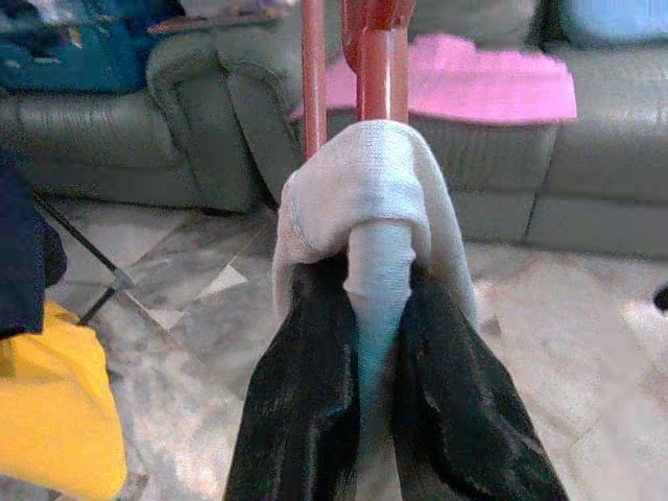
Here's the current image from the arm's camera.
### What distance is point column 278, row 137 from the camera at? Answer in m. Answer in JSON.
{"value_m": 1.032}

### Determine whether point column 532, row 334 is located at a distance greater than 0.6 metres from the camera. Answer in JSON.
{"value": true}

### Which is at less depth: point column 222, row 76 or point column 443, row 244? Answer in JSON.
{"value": "point column 443, row 244"}

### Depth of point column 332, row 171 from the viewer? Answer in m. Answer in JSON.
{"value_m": 0.077}

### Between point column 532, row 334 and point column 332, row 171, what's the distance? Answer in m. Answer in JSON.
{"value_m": 0.976}

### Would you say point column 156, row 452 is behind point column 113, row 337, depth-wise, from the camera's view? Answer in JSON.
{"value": false}

